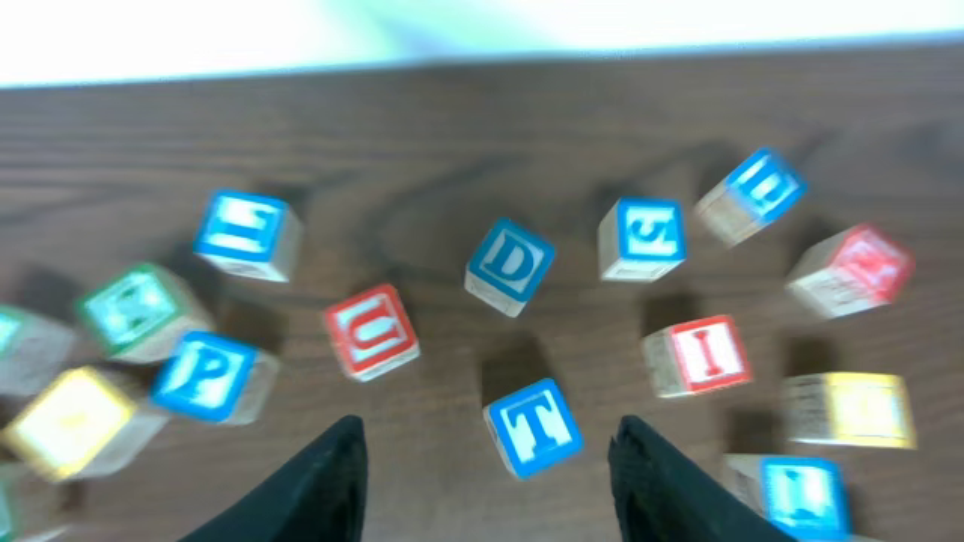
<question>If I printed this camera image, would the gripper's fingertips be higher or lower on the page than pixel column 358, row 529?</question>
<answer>Higher.</answer>
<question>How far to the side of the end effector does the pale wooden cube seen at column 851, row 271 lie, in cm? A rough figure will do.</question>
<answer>17cm to the right.</answer>
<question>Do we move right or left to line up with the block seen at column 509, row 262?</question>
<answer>Right.</answer>
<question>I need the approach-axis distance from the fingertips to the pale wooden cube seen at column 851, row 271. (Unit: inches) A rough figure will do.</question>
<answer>5in.</answer>
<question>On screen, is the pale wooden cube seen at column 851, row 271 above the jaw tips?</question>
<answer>Yes.</answer>
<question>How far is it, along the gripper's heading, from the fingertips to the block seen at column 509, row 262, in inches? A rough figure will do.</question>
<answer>5in.</answer>
